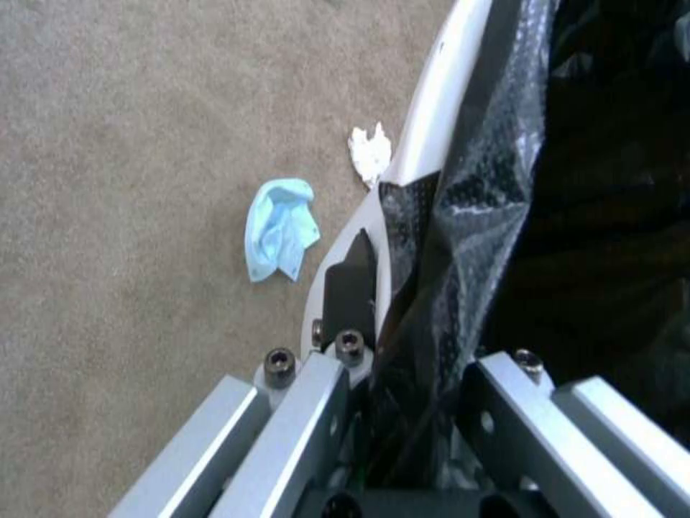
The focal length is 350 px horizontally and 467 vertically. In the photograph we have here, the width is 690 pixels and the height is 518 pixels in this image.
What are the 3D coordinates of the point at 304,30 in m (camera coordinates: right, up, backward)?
(-0.066, 0.282, -0.583)

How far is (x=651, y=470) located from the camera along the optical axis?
65mm

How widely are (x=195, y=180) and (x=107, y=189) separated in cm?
9.0

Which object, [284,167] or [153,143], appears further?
[284,167]

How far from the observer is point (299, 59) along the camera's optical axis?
0.560m

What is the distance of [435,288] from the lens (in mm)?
84

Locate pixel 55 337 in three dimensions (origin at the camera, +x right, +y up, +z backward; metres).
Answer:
(-0.258, -0.053, -0.312)

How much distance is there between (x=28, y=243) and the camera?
320 millimetres

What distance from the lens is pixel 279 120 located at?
507 millimetres

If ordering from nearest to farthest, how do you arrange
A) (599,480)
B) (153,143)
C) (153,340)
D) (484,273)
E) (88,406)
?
(599,480), (484,273), (88,406), (153,340), (153,143)

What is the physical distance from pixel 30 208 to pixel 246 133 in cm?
23.6

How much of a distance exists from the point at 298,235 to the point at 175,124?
0.586 ft

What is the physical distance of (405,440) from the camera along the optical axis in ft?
0.289

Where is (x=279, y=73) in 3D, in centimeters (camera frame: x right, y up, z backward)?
(-9.7, 20.8, -53.0)

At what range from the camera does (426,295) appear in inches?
3.37

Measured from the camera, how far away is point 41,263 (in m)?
0.321

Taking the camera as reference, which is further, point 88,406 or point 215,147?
point 215,147

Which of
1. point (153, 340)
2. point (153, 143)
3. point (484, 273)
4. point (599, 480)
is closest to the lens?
point (599, 480)

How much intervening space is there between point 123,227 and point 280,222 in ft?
0.538

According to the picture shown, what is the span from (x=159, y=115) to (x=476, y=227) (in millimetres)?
433

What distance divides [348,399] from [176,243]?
0.351 meters

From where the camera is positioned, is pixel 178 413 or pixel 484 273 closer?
pixel 484 273

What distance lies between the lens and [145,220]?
0.378 meters
